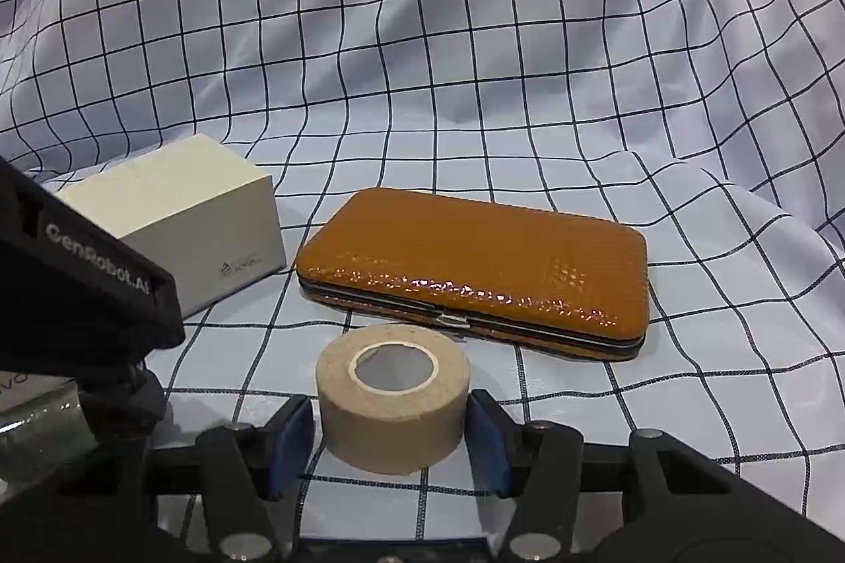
the tape roll at (395, 397) measured width	4 cm
nearer to lens (the orange clasp case at (480, 274) / the tape roll at (395, 397))	the tape roll
